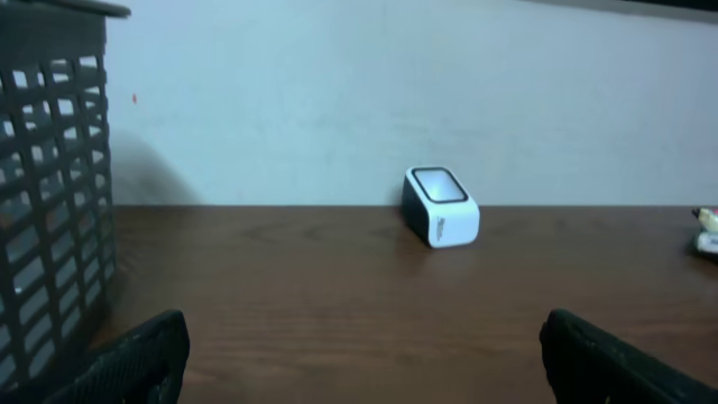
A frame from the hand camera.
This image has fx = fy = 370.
- How much distance separates the camera from the plain off-white wall near column 337, row 90?
- 57.3 cm
- Which of pixel column 257, row 262 and pixel column 545, row 202 is at the greater distance from the camera?
- pixel column 545, row 202
- Give me the depth of pixel column 683, row 60.
- 65.4 cm
- From the camera's viewpoint, is pixel column 421, row 69 closer in than pixel column 82, row 18?
- no
- What's the range from the camera to pixel column 441, row 107?
- 61.3 cm
- Guess how far pixel column 186, row 112 is from the lens.
- 54.9 cm
- Straight-line distance, pixel column 683, row 60 to the plain off-white wall near column 337, row 90?
- 63.3 cm
